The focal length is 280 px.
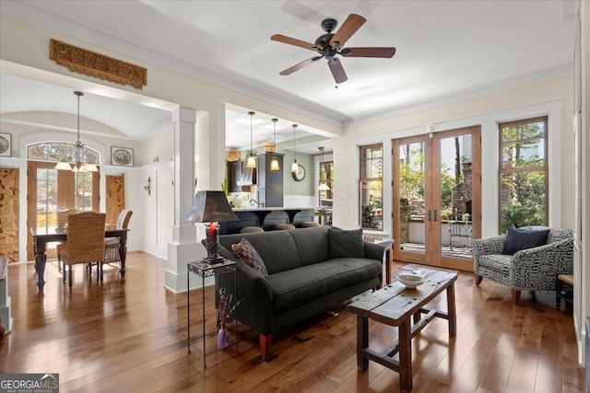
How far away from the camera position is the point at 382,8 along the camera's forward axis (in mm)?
2748

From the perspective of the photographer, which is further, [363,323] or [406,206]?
[406,206]

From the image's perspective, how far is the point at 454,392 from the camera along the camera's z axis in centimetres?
181

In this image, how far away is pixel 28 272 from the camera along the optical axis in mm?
4801

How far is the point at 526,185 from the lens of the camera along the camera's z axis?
4.31 meters

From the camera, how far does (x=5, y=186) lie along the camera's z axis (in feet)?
17.9

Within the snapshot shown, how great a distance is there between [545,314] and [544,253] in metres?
0.66

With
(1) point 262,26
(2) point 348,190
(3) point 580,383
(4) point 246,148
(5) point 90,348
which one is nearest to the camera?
(3) point 580,383

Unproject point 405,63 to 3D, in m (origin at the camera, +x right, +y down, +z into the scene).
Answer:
(1.48, -1.80, 3.83)

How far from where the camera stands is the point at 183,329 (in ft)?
8.79

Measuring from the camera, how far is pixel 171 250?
12.7 feet

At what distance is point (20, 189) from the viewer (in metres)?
5.59

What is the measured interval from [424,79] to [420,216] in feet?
8.10

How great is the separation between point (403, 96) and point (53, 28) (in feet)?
15.9

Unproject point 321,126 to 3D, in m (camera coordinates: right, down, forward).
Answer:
(0.55, -1.47, 5.96)

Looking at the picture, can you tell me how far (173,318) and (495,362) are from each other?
2870 mm

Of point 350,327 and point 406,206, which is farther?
point 406,206

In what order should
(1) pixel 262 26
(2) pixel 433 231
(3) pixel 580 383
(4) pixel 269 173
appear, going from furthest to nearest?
(4) pixel 269 173
(2) pixel 433 231
(1) pixel 262 26
(3) pixel 580 383

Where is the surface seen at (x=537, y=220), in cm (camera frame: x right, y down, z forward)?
(359, 35, 420)

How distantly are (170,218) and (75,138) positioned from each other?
112 inches

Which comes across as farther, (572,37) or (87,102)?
(87,102)

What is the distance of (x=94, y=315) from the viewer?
3014mm

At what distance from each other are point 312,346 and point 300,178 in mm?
7110
